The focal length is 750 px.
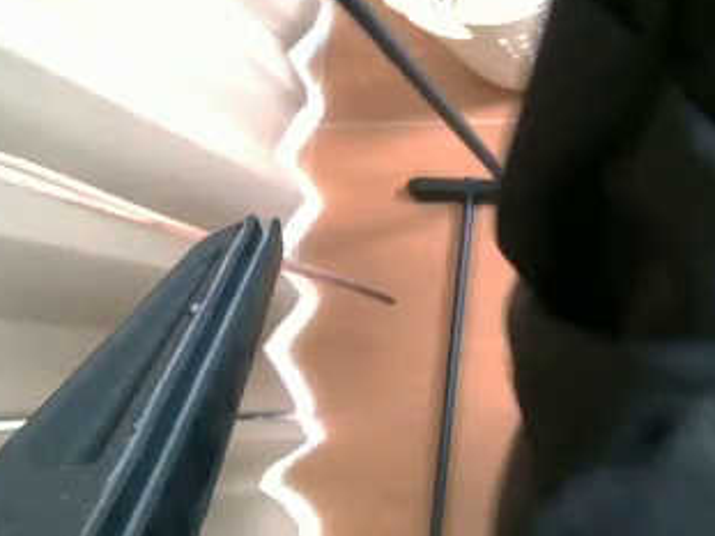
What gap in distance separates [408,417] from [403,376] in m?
0.076

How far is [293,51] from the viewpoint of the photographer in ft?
5.003

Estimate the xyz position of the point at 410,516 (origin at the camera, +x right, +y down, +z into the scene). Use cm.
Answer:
(9.6, 44.1, 133.3)

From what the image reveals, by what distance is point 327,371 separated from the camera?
1458mm

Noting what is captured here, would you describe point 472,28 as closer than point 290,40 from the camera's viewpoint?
Yes

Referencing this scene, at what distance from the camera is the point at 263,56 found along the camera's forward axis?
1410 mm

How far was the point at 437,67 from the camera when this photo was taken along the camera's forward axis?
1455 mm

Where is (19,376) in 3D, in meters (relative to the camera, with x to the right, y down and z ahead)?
(-0.380, 0.124, 0.941)

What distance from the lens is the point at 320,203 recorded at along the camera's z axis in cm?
153.0

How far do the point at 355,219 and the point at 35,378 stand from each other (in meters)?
0.686

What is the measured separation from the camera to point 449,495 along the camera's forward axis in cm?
130.5

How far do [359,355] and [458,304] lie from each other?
0.712 feet

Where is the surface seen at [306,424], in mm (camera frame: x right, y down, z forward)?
(-89, 295, 1451)

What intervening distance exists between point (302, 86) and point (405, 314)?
1.658ft

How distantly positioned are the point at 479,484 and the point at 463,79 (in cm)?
75.4

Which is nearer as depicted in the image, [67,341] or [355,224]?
[67,341]

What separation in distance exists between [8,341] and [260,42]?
70.7 centimetres

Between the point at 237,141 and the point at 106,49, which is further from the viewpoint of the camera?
the point at 237,141

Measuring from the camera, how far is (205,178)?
127.0 centimetres

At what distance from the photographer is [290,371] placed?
1477 millimetres

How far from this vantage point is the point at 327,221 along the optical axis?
1.516 metres
